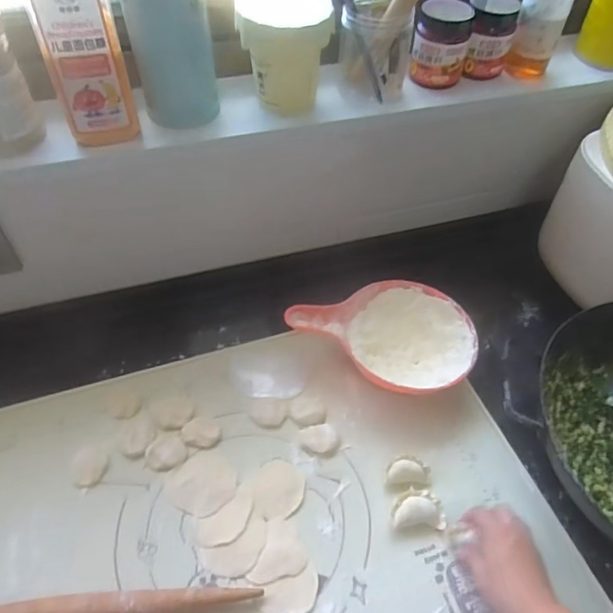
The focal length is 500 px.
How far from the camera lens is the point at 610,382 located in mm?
601

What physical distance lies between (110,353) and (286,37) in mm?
497

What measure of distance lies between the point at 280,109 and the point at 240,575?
52.5 cm

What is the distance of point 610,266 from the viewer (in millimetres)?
628

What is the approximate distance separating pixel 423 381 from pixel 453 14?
0.450 metres

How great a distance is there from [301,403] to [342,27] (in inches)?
17.82

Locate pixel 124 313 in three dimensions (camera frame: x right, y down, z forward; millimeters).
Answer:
(-274, 12, 769)

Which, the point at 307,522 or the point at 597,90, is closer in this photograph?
the point at 307,522

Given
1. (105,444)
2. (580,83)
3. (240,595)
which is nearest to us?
(240,595)

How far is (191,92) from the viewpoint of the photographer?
60.1 centimetres

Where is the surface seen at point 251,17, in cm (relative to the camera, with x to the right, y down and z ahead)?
(-5.6, -30.0, 54.1)

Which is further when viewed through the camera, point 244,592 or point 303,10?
point 303,10

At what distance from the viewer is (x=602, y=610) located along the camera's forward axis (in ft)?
1.552

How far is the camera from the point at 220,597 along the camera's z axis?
0.466 meters

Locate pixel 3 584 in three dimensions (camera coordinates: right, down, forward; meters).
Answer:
(-0.300, 0.276, 0.496)

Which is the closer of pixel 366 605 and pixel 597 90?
pixel 366 605

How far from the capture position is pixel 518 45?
0.665m

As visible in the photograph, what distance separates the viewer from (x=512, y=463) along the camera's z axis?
567 millimetres

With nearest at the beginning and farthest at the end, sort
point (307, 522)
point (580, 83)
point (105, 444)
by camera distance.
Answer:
point (307, 522) → point (105, 444) → point (580, 83)

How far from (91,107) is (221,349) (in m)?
0.317

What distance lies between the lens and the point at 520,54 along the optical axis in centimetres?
67.4

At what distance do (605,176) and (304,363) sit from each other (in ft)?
1.436

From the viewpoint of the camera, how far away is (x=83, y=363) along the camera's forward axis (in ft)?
2.482
